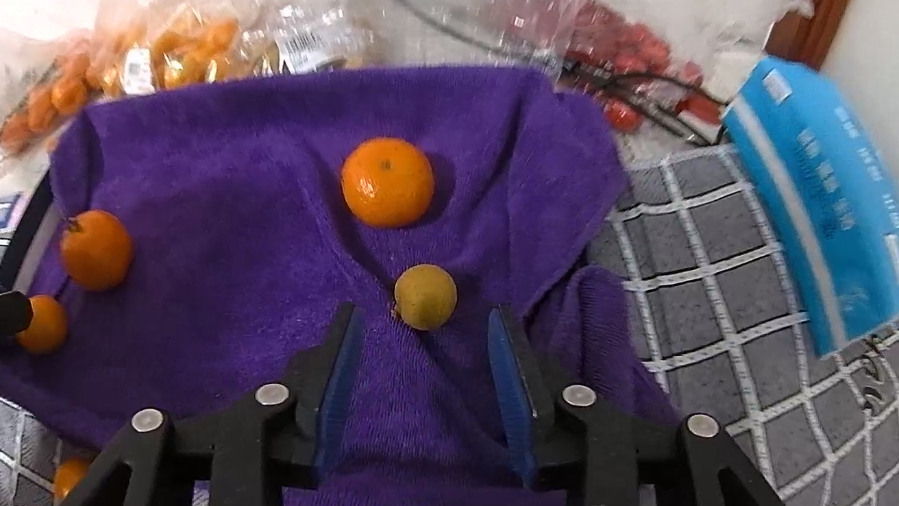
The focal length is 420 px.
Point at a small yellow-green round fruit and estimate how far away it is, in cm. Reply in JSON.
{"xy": [426, 297], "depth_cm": 15.7}
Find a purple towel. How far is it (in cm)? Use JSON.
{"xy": [220, 179], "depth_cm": 22.4}
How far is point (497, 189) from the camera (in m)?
0.20
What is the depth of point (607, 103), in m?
0.23
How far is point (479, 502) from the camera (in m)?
0.10
